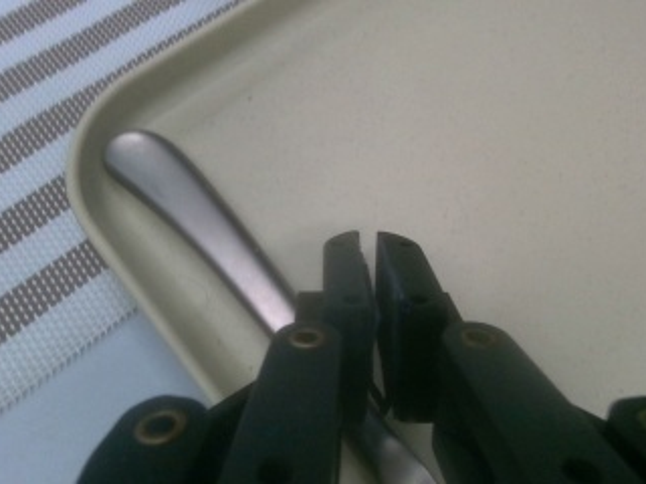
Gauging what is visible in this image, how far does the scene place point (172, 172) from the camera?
124 mm

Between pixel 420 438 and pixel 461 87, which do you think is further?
pixel 461 87

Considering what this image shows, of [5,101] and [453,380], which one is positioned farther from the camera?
[5,101]

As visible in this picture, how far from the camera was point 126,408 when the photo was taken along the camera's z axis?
0.109 meters

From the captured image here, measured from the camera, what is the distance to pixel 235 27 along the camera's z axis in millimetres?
134

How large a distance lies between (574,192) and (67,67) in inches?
6.41

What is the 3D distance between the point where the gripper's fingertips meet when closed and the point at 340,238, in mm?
19

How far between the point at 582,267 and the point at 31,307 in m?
0.150

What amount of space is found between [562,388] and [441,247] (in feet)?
0.155

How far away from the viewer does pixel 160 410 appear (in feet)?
0.190

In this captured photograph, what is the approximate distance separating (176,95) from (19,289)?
70 millimetres

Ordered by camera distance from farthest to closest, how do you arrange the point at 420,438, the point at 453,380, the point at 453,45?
the point at 453,45 → the point at 420,438 → the point at 453,380

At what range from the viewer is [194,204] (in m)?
0.121

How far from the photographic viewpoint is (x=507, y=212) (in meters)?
0.125

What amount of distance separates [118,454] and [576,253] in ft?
0.396

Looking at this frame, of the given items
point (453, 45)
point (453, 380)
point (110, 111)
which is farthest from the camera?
point (453, 45)

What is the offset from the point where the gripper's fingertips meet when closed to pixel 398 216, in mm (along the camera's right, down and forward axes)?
(11, -15, 11)

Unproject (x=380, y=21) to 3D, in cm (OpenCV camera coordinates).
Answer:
(1.9, -7.4, 14.6)

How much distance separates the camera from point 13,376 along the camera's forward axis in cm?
10.9

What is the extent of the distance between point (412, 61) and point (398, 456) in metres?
0.116

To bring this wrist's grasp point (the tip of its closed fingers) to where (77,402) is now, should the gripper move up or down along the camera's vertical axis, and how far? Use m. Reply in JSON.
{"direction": "down", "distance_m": 0.032}

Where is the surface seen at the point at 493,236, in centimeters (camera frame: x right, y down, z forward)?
(4.8, -0.1, 12.3)

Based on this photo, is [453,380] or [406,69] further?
[406,69]

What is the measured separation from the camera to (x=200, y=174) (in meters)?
0.126

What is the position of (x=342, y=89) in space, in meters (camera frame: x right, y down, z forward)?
(0.006, -0.048, 0.137)

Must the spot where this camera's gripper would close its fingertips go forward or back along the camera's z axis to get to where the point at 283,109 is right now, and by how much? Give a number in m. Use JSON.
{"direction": "forward", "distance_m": 0.021}

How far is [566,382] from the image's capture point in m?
0.111
